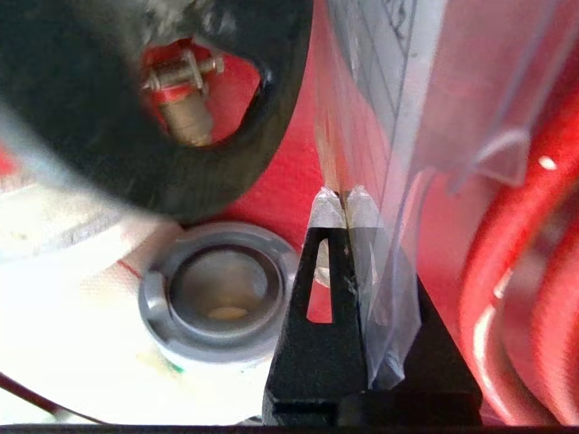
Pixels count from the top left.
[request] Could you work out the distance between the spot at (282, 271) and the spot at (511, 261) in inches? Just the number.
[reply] 5.9
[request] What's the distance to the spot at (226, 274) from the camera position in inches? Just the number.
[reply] 10.5
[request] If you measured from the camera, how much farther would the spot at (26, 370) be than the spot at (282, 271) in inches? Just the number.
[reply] 2.6
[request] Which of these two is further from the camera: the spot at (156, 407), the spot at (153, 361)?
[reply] spot at (156, 407)
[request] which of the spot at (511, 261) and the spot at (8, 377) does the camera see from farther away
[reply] spot at (8, 377)
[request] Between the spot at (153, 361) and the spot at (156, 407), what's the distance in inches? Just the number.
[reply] 2.8
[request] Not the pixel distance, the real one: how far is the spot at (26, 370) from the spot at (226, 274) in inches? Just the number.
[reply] 7.8
